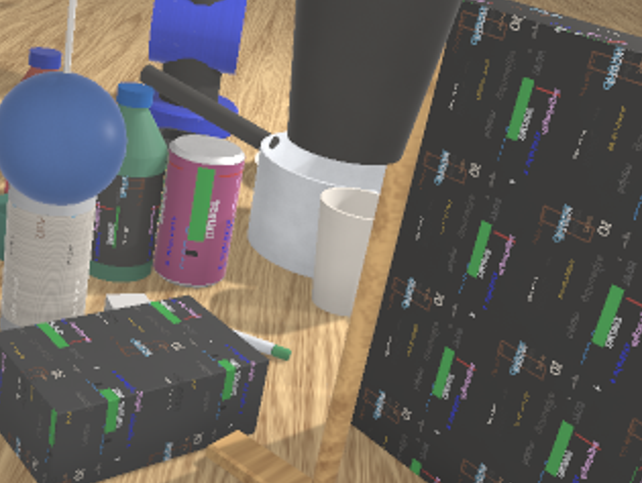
The distance from the camera to pixel (612, 418) exceeds that to the cup seen at (369, 31) by 171 mm.
Straight-line distance, the bottle seen at (131, 194) to the cup seen at (369, 31): 454 mm.
Pixel (102, 355) lies at a distance from the box seen at (573, 274) of about 284 mm.
Between the bottle seen at (131, 194) and the box seen at (573, 274), the one that lies farther from the camera is the bottle.
Of pixel (577, 320) and pixel (192, 25), the camera is farther from pixel (192, 25).
Weighing pixel (176, 439) against pixel (327, 316) for camera distance, the nearer is pixel (176, 439).
